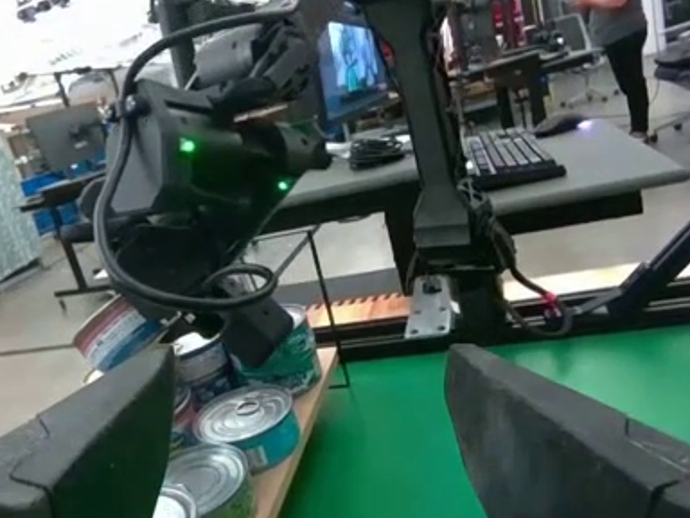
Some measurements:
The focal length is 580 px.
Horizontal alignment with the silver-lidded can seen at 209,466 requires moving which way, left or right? Left.
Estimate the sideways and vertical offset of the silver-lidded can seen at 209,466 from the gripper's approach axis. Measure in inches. 1.9 in left / 8.8 in down.
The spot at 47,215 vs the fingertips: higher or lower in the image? Higher.
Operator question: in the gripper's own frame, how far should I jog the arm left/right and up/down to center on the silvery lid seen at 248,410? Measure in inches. 0.8 in left / 8.7 in down.
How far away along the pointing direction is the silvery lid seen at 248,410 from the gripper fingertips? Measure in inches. ~12.5 in.
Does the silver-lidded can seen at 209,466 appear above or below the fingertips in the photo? Below.
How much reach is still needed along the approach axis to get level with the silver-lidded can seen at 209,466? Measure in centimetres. ~24.8 cm.
